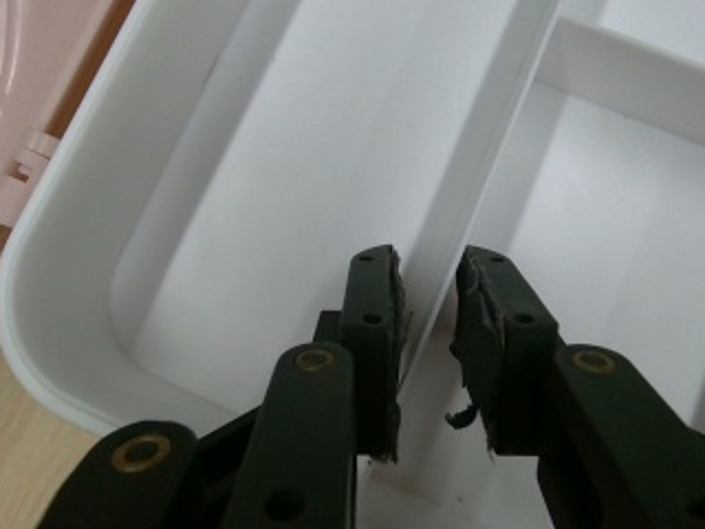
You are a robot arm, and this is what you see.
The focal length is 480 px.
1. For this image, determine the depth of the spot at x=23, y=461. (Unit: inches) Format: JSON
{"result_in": 8.8}
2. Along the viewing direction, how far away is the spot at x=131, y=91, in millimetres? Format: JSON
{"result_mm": 108}
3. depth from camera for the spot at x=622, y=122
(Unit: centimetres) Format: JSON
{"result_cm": 12.8}
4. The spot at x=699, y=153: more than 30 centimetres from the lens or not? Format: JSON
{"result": false}
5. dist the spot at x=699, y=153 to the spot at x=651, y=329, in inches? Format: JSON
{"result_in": 2.0}
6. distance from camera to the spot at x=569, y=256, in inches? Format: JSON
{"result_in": 5.0}
